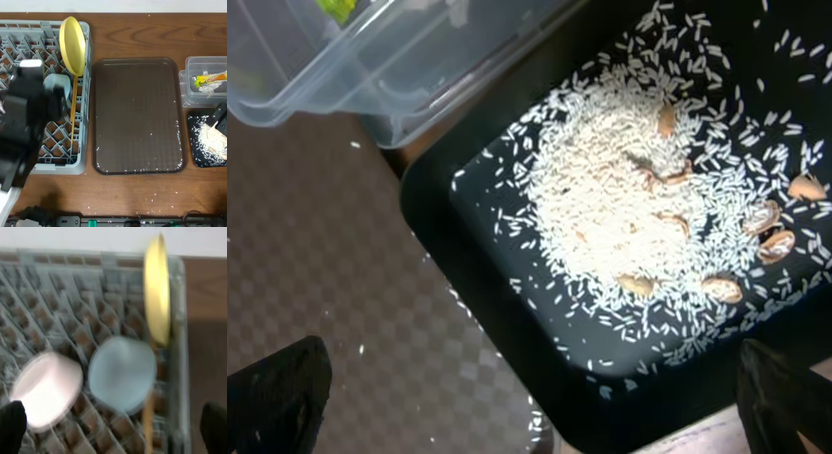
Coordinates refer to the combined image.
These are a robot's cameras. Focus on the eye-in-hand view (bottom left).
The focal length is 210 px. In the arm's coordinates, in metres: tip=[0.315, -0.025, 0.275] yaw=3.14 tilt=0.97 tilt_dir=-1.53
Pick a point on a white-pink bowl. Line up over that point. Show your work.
White-pink bowl: at (47, 387)
Spot straight below the gripper: (119, 443)
Offset right in the picture ≈ -0.096 m
Offset up in the picture ≈ 0.064 m
Picture right, in the arm's axes = (cos(yaw), sin(yaw)) = (cos(3.14), sin(3.14)) = (-1.000, 0.002)
Picture up, in the arm's axes = (-sin(yaw), cos(yaw)) = (-0.002, -1.000)
Move = offset right × picture right + offset up × picture up = -0.096 × (-1.000, 0.002) + 0.064 × (-0.002, -1.000) = (0.096, -0.064) m
New position = tip + move = (0.315, -0.025) + (0.096, -0.064) = (0.411, -0.089) m
Length of the move = √(0.096² + (-0.064)²) = 0.115 m
Lined up already (within 0.02 m)? 0.115 ≥ 0.02, so no
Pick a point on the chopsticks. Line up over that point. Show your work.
Chopsticks: at (148, 417)
Spot straight below the gripper: (119, 443)
Offset right in the picture ≈ 0.050 m
Offset up in the picture ≈ 0.040 m
Picture right, in the arm's axes = (cos(yaw), sin(yaw)) = (cos(3.14), sin(3.14)) = (-1.000, 0.002)
Picture up, in the arm's axes = (-sin(yaw), cos(yaw)) = (-0.002, -1.000)
Move = offset right × picture right + offset up × picture up = 0.050 × (-1.000, 0.002) + 0.040 × (-0.002, -1.000) = (-0.050, -0.040) m
New position = tip + move = (0.315, -0.025) + (-0.050, -0.040) = (0.265, -0.065) m
Length of the move = √((-0.050)² + (-0.040)²) = 0.064 m
Lined up already (within 0.02 m)? 0.064 ≥ 0.02, so no
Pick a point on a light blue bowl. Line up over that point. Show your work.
Light blue bowl: at (123, 373)
Spot straight below the gripper: (119, 443)
Offset right in the picture ≈ 0.009 m
Offset up in the picture ≈ 0.090 m
Picture right, in the arm's axes = (cos(yaw), sin(yaw)) = (cos(3.14), sin(3.14)) = (-1.000, 0.002)
Picture up, in the arm's axes = (-sin(yaw), cos(yaw)) = (-0.002, -1.000)
Move = offset right × picture right + offset up × picture up = 0.009 × (-1.000, 0.002) + 0.090 × (-0.002, -1.000) = (-0.009, -0.090) m
New position = tip + move = (0.315, -0.025) + (-0.009, -0.090) = (0.306, -0.115) m
Length of the move = √((-0.009)² + (-0.090)²) = 0.090 m
Lined up already (within 0.02 m)? 0.090 ≥ 0.02, so no
